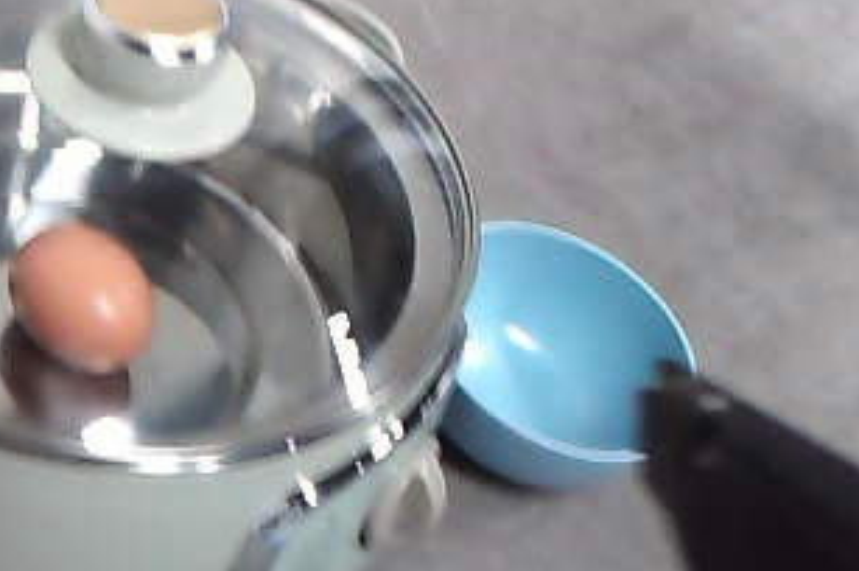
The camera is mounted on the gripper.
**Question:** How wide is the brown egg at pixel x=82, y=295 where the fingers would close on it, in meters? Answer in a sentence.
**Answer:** The brown egg at pixel x=82, y=295 is roughly 0.05 m across.

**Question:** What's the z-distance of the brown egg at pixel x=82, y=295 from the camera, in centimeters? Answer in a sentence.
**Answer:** The estimated depth of the brown egg at pixel x=82, y=295 from the camera is 42 cm.

